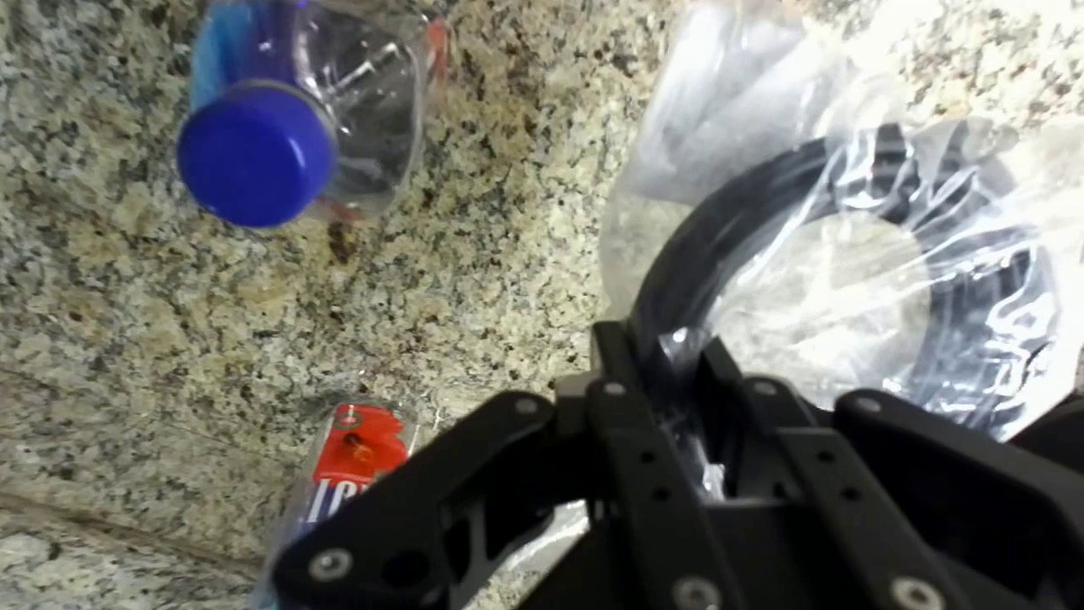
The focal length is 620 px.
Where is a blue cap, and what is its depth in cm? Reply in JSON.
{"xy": [254, 146], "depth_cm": 13.5}
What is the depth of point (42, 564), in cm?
29.1
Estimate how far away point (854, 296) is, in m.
0.16
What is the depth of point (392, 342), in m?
0.37
